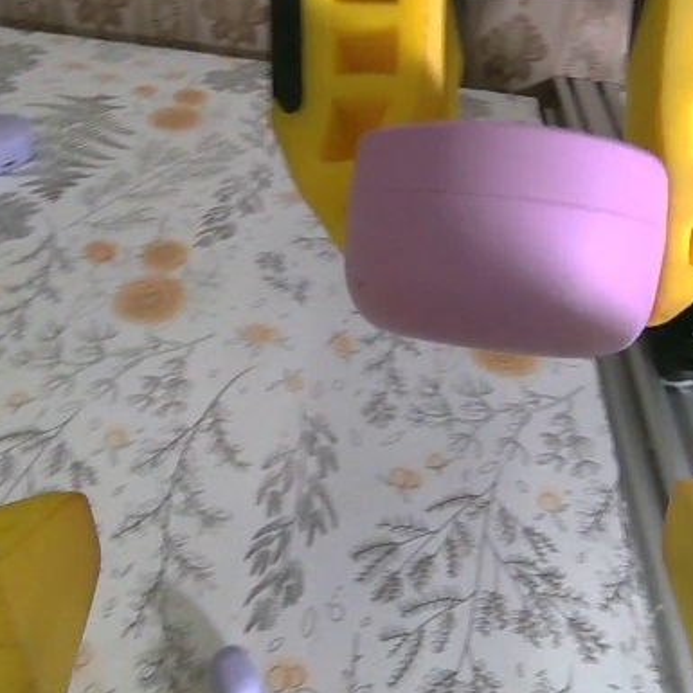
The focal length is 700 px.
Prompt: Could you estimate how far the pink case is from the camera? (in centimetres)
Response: The photo places the pink case at a depth of 7.4cm.

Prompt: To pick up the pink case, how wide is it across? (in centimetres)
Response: The pink case measures 2.5cm across.

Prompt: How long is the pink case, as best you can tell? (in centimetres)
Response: The real-world length of the pink case comes to approximately 3.8cm.

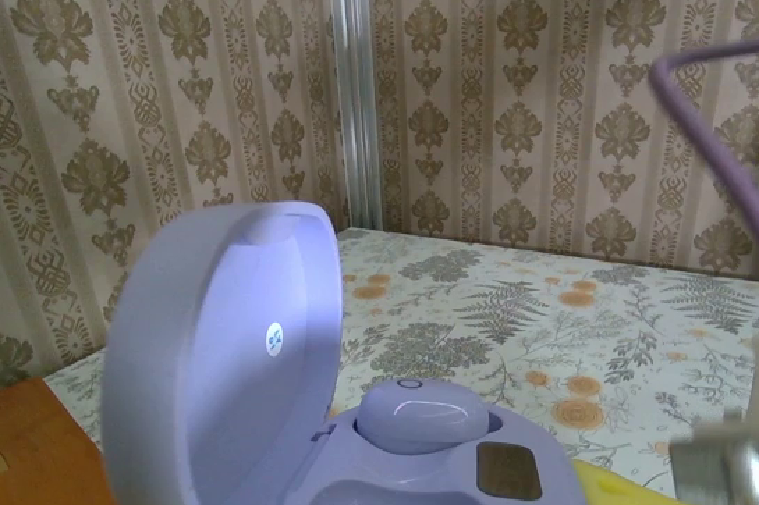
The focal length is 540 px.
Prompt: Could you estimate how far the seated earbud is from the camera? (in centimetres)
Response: The photo places the seated earbud at a depth of 8.3cm.

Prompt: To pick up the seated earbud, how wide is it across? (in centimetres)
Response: The seated earbud measures 1.2cm across.

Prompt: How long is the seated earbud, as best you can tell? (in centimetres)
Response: The real-world length of the seated earbud comes to approximately 2.1cm.

